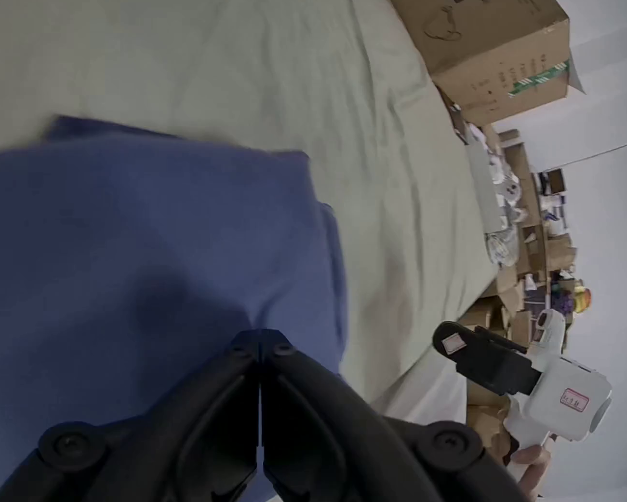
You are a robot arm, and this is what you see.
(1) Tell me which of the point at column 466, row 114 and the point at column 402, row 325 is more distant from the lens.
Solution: the point at column 466, row 114
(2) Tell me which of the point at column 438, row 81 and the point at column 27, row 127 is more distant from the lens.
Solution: the point at column 438, row 81
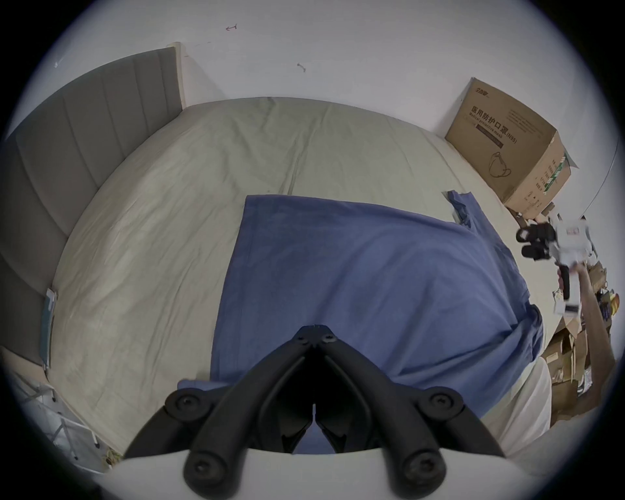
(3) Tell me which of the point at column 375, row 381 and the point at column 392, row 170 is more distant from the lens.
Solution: the point at column 392, row 170
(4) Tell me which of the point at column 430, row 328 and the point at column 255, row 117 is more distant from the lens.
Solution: the point at column 255, row 117
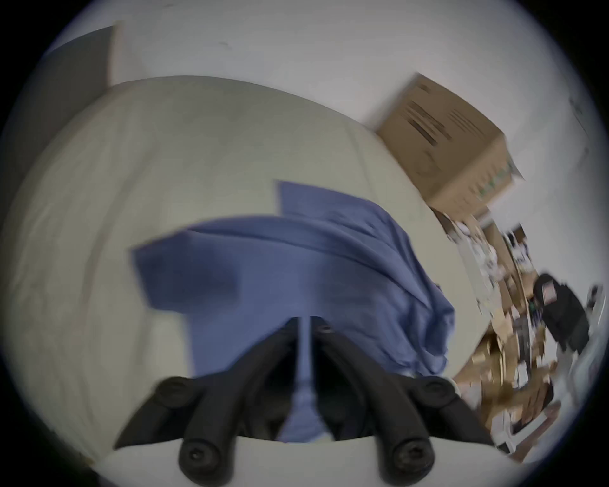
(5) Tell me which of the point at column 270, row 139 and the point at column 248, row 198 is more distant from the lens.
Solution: the point at column 270, row 139
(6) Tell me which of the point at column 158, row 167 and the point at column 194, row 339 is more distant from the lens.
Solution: the point at column 158, row 167
